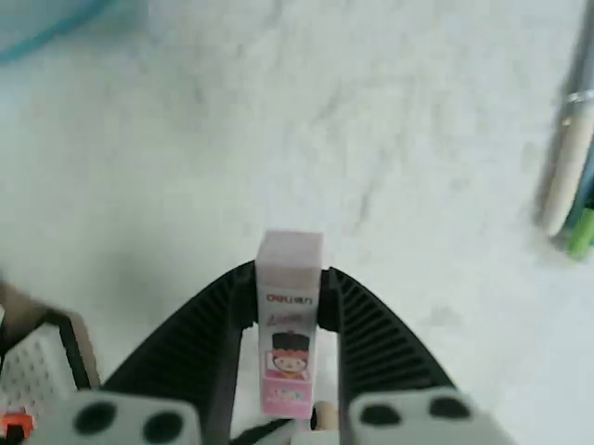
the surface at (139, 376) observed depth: 9.0 centimetres
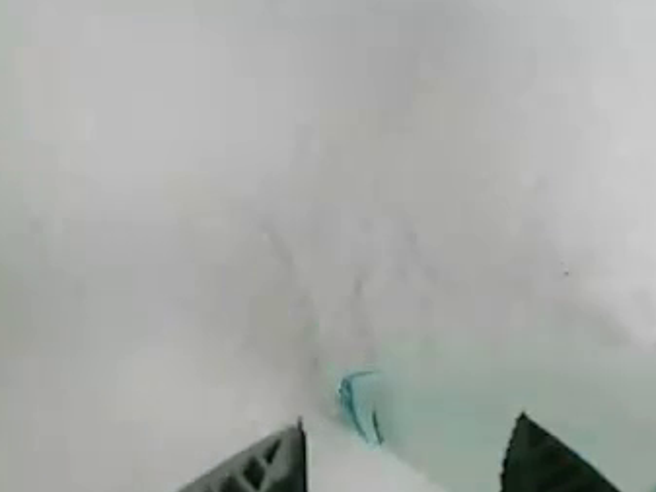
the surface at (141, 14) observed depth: 39.3 centimetres
